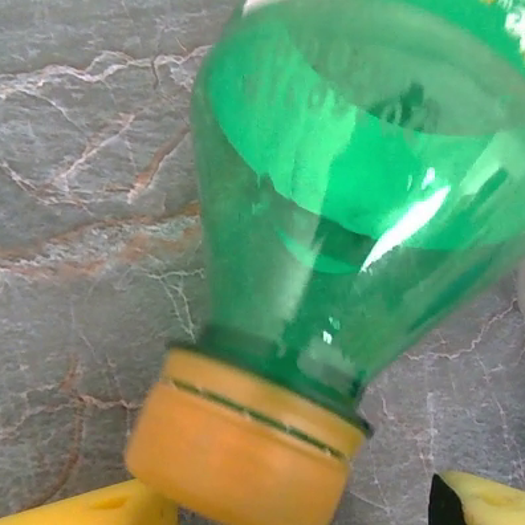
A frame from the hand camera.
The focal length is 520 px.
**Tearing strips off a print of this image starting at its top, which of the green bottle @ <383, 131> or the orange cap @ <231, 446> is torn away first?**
the green bottle

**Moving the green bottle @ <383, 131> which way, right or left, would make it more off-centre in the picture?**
right

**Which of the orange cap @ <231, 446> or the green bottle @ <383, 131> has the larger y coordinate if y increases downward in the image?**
the orange cap

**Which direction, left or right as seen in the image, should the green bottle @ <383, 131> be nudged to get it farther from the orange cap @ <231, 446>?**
right

